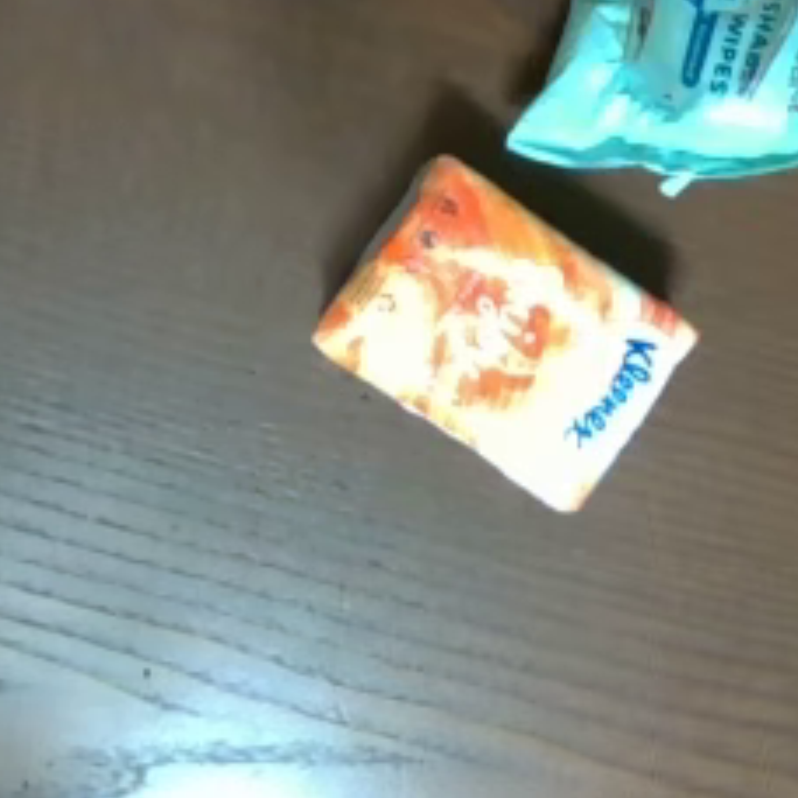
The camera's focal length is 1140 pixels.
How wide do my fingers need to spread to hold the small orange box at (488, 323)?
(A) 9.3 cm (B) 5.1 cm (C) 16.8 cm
(B) 5.1 cm
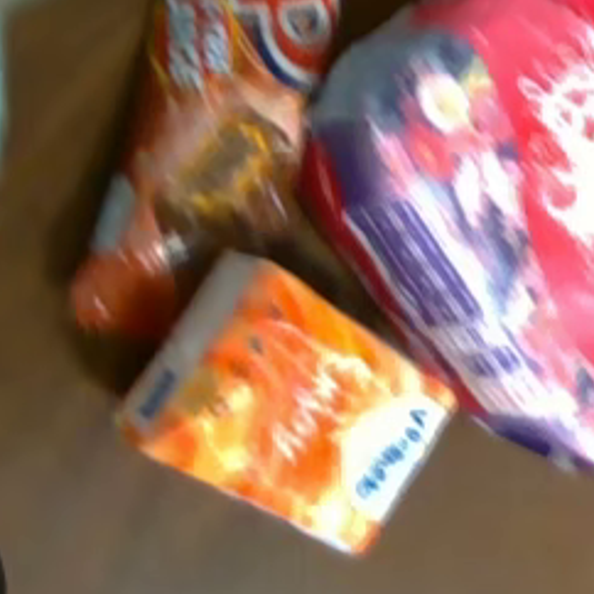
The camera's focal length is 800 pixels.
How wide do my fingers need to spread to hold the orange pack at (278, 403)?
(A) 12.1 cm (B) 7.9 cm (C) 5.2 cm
(C) 5.2 cm
